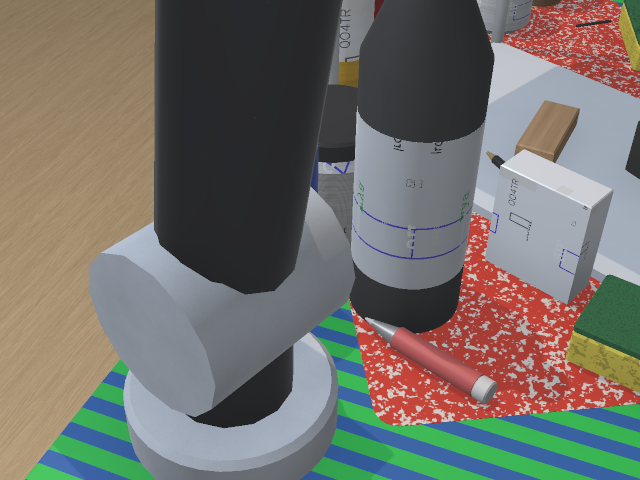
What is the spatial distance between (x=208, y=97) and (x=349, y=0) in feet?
1.501

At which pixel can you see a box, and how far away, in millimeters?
(547, 224), 587 millimeters

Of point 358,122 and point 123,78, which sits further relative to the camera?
point 123,78

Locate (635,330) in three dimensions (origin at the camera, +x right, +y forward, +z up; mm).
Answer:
(195, 543, -56)

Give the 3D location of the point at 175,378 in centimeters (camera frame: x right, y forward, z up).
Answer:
(-7.1, 43.4, -6.8)

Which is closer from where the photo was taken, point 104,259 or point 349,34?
point 104,259

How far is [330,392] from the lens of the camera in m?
0.499

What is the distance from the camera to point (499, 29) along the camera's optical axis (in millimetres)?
893

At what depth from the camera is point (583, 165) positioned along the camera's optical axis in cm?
72.9

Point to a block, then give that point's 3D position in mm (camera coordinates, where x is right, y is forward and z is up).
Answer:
[549,130], at (192, 736, 92)

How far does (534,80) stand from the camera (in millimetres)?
842

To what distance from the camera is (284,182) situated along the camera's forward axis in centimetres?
37.2

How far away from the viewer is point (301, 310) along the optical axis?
441mm

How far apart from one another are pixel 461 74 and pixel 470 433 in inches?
8.27

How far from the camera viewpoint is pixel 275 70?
326 mm

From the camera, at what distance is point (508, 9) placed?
912mm

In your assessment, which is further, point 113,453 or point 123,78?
point 123,78

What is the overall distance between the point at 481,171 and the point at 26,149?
1908mm

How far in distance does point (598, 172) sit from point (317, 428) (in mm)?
368
